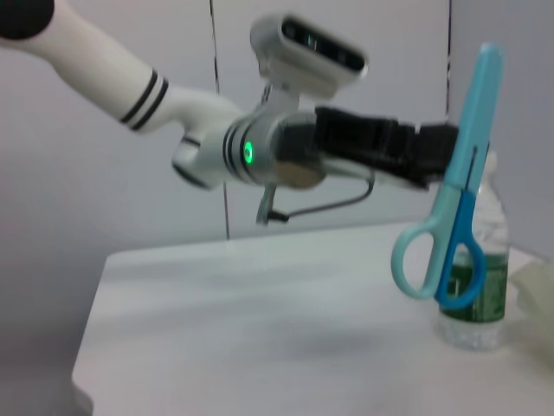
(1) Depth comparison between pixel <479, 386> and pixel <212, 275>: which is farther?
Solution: pixel <212, 275>
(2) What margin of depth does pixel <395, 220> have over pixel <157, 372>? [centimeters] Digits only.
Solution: 48.5
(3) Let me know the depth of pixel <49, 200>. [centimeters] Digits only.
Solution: 83.4
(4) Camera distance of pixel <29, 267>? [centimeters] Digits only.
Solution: 85.1
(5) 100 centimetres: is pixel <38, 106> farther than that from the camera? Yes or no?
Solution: No.
